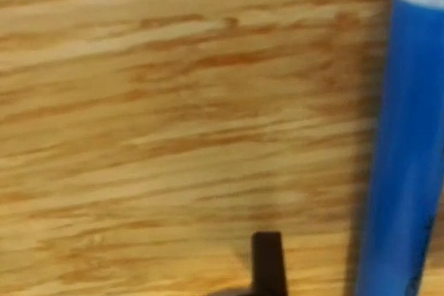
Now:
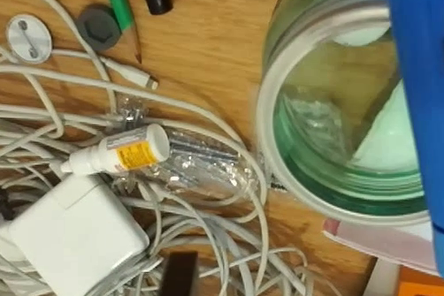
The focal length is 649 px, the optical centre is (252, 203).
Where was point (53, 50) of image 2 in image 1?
out of view
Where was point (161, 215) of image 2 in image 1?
out of view
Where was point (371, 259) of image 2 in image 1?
out of view
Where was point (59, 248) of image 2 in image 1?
out of view
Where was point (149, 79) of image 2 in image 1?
out of view
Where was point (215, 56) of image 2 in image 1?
out of view
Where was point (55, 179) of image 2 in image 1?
out of view
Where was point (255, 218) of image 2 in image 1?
out of view
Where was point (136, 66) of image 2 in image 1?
out of view
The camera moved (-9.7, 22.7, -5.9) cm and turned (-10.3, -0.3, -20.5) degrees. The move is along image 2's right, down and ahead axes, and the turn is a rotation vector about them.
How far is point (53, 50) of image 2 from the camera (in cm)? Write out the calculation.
Same point in image 1: out of view, so can't triangulate
Estimated depth ≈ 41.3 cm
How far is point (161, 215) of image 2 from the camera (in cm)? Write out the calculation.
Same point in image 1: out of view, so can't triangulate
Estimated depth ≈ 47.1 cm
